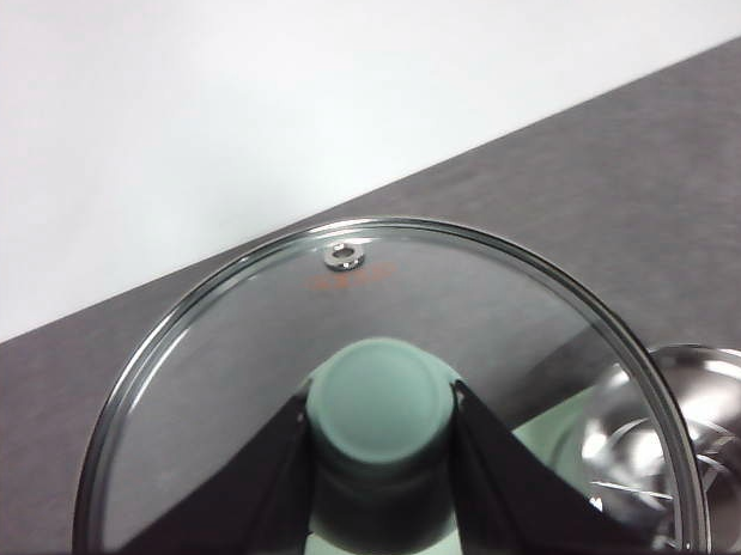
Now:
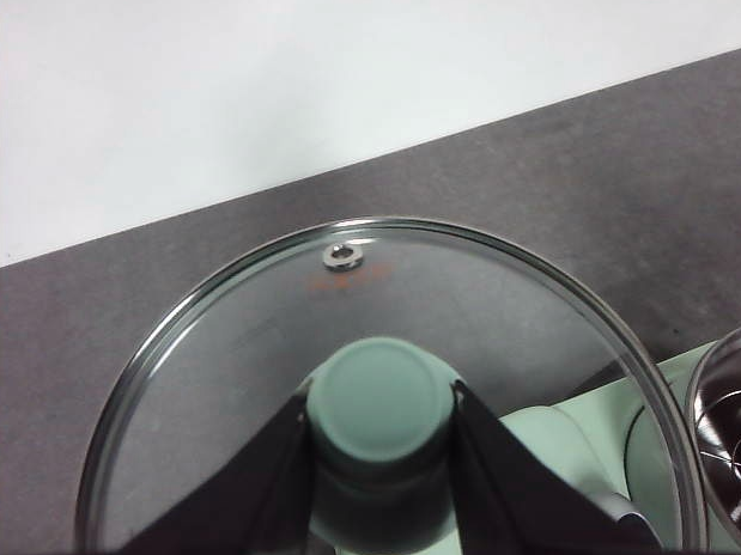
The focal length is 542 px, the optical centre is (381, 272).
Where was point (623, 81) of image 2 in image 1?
[523, 127]
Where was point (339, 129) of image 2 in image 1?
[252, 202]
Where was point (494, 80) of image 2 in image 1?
[398, 140]
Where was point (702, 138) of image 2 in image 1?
[600, 172]
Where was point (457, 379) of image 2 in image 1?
on the gripper
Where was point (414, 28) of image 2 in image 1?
[308, 102]
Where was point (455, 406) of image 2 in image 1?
on the gripper
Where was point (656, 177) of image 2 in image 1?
[561, 214]
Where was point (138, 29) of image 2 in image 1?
[27, 134]
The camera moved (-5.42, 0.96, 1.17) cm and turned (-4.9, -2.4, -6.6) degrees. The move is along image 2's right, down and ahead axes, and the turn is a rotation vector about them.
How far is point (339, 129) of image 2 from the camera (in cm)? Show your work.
Match in image 1: (252, 202)
Lens distortion: small
With the camera's turn undone = (252, 202) rotated by (4.9, 2.4, 6.6) degrees = (285, 142)
Parallax in x = 285 - 339 = -54 px
Pixels from centre = 285 - 381 = -96 px
Depth = (focal length · move right - pixels from centre · move ahead) / parallax = (542 · (-5.42) - (-96) · 1.17) / (-54) = (-2937.64 - (-112.32)) / (-54) = -2825.32 / (-54) = 52.3 cm
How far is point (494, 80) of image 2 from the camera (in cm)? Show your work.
Match in image 1: (398, 140)
Lens distortion: small
With the camera's turn undone = (398, 140) rotated by (4.9, 2.4, 6.6) degrees = (440, 94)
Parallax in x = 440 - 494 = -54 px
Pixels from centre = 440 - 381 = 59 px
Depth = (focal length · move right - pixels from centre · move ahead) / parallax = (542 · (-5.42) - 59 · 1.17) / (-54) = (-2937.64 - 69.03) / (-54) = -3006.67 / (-54) = 55.7 cm
